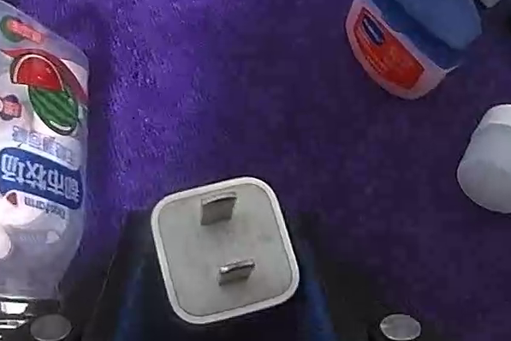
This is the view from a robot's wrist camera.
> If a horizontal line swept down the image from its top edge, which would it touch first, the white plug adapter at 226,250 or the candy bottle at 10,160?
The candy bottle.
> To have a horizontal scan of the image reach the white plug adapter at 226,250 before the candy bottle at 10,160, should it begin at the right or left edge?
Right.
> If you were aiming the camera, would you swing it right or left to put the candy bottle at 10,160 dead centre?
Left.
